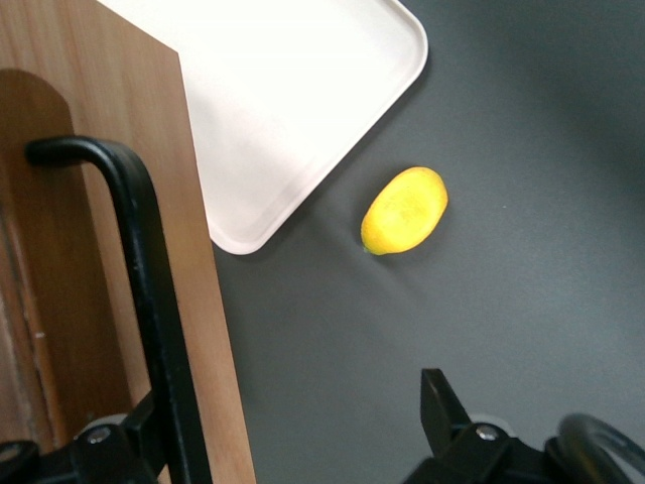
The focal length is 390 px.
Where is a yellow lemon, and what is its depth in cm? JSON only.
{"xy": [406, 209], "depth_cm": 32.3}
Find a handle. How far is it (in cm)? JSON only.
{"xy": [152, 301], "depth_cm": 10.9}
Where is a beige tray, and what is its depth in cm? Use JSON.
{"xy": [292, 91], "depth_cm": 36.0}
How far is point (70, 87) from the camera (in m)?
0.137
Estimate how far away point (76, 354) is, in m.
0.124
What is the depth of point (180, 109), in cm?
20.5
